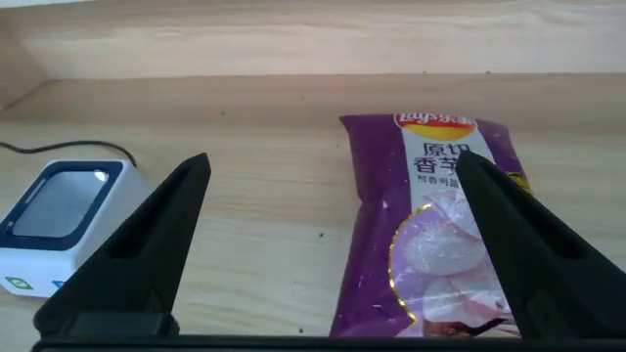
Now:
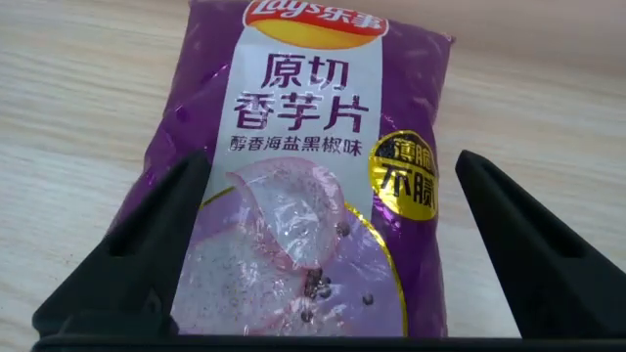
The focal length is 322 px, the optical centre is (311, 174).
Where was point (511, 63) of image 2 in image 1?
[547, 137]
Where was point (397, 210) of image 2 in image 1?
hidden
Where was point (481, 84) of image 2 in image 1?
[531, 152]
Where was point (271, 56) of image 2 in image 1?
[425, 144]
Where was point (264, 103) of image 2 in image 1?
[430, 161]
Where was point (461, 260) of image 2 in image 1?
hidden
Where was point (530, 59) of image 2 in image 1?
[560, 133]
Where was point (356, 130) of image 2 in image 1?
hidden
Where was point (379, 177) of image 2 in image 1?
hidden
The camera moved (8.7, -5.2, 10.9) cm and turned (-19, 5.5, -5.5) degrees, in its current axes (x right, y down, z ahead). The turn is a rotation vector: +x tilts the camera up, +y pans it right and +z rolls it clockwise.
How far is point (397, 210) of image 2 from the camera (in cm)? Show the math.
Same point in image 1: hidden, so can't triangulate
Depth ≈ 11.1 cm
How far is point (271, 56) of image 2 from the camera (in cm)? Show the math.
Same point in image 1: (425, 144)
Lens distortion: small
With the camera's turn undone = (425, 144) rotated by (19, -5.5, 5.5) degrees = (407, 42)
Parallax in x = 407 - 271 = 136 px
Pixels from centre = 407 - 311 = 96 px
Depth = (focal length × move right - pixels from centre × move ahead) / parallax = (322 × 8.7 - 96 × 10.9) / 136 = (2801.4 - 1046.4) / 136 = 1755 / 136 = 12.9 cm
